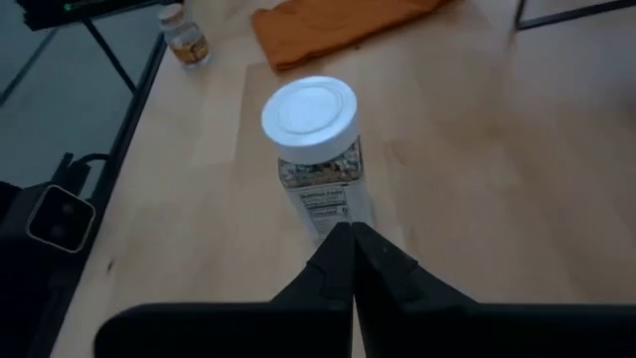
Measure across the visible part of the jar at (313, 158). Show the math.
Physical size ≈ 4.4 cm
Edge pixels: (277, 170), (360, 145)
Size in the image = √((360 − 277)² + (170 − 145)²) = 87 px
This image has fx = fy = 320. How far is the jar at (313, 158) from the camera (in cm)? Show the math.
Depth = focal length × physical size ÷ size in the image = 320 × 4.4 ÷ 87 = 16.2 cm
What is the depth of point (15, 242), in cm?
21.7
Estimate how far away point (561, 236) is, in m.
0.198
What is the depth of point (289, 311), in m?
0.034
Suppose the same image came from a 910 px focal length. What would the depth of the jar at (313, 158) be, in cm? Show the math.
Depth = focal length × physical size ÷ size in the image = 910 × 4.4 ÷ 87 = 46.0 cm
